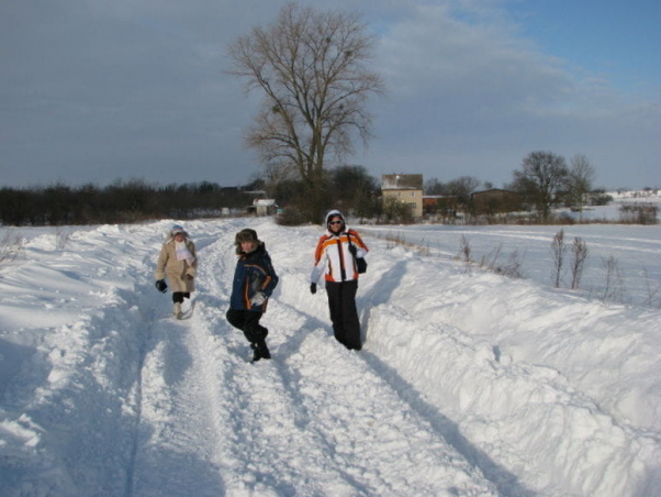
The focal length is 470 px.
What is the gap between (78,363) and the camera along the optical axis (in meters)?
4.76

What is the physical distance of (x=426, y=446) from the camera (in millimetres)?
3615

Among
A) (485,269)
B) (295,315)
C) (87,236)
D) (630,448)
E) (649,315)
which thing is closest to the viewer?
(630,448)

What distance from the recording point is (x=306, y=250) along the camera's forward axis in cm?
1486

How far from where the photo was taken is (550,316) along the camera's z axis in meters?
5.15

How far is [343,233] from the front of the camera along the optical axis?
640cm

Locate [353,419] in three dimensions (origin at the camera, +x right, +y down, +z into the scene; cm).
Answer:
(20, 150, 418)

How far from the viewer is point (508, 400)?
415 cm

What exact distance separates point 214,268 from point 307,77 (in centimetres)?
2179

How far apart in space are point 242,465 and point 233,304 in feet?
8.44

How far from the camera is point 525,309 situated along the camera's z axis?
5553 millimetres

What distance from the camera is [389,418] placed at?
4.12 m

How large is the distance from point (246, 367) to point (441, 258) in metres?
7.43

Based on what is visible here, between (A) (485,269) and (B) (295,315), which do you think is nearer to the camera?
(B) (295,315)

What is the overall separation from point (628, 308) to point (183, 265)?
658 centimetres

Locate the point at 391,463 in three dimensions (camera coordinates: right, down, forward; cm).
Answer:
(45, 158, 350)

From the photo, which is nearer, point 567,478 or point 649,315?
point 567,478

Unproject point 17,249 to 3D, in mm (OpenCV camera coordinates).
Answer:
(-8151, 14, 12305)

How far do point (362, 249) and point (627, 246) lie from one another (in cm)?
1836

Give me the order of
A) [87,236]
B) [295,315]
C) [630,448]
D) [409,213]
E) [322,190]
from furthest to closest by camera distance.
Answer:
1. [409,213]
2. [322,190]
3. [87,236]
4. [295,315]
5. [630,448]

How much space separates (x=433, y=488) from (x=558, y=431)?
1126 millimetres

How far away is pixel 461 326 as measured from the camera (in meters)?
5.94

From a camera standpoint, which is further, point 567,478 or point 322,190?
point 322,190
